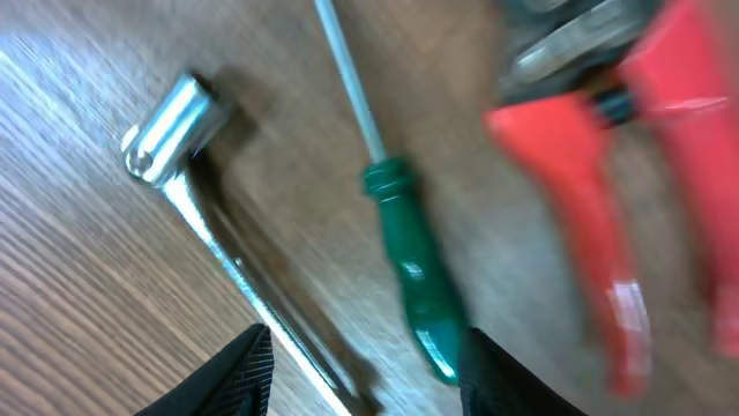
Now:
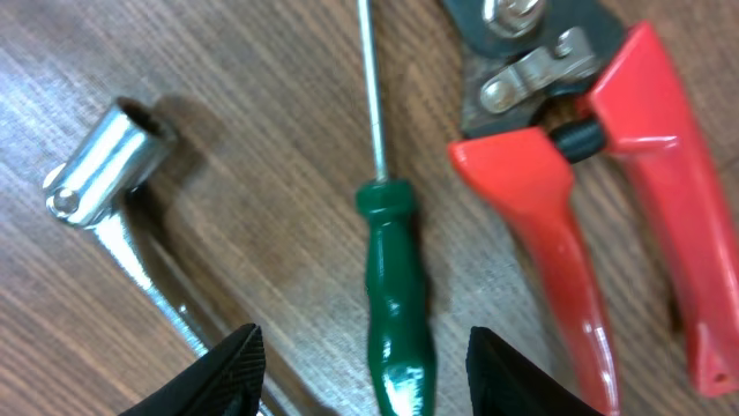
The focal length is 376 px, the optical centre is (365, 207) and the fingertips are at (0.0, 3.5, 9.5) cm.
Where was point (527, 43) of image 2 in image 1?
[560, 16]
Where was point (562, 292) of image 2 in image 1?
[589, 253]
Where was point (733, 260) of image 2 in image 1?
out of view
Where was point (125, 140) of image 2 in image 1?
[190, 107]
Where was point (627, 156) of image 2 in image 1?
[658, 123]
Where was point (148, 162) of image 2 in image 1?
[209, 127]
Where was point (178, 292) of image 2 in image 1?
[233, 248]
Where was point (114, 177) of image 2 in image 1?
[180, 140]
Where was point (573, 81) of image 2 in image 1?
[604, 51]
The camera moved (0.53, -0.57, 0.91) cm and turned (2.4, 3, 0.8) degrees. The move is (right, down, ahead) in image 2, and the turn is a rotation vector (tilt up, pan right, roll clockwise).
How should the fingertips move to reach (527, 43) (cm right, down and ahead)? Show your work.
In image 1: (560, 16)
Lens distortion: small
Without the rotation = (560, 16) rotated by (-2.4, -3, -0.8) degrees = (530, 37)
Shift in y = 37 - 43 = -6 px, too small to triangulate
Depth ≈ 8.2 cm
Right of the camera = (x - centre x) × depth / focal length = (527 - 365) × 8.2 / 376 = 3.5 cm
Down from the camera = (y - centre y) × depth / focal length = (43 - 207) × 8.2 / 376 = -3.6 cm
From the fingertips = (right, down, depth) - fingertips = (3.5, -3.6, 8.2) - (0.0, 3.5, 9.5) = (3.5, -7.1, -1.3) cm
Would closing now pinch that exact spot? no
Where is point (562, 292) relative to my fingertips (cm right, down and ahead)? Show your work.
In image 1: (589, 253)
Lens distortion: small
Without the rotation = (589, 253) rotated by (-2.4, -3, -0.8) degrees = (565, 265)
Shift in y = 265 - 292 = -27 px
Pixels from centre = 265 - 207 = 58 px
Depth = (focal length × move down - pixels from centre × move ahead) / shift = (376 × (-0.57) - 58 × 0.91) / (-27) = (-214.32 - 52.78) / (-27) = -267.1 / (-27) = 9.9 cm
Right of the camera = (x - centre x) × depth / focal length = (562 - 365) × 9.9 / 376 = 5.2 cm
Down from the camera = (y - centre y) × depth / focal length = (292 - 207) × 9.9 / 376 = 2.2 cm
From the fingertips = (right, down, depth) - fingertips = (5.2, 2.2, 9.9) - (0.0, 3.5, 9.5) = (5.2, -1.3, 0.4) cm
Would closing now pinch that exact spot? no
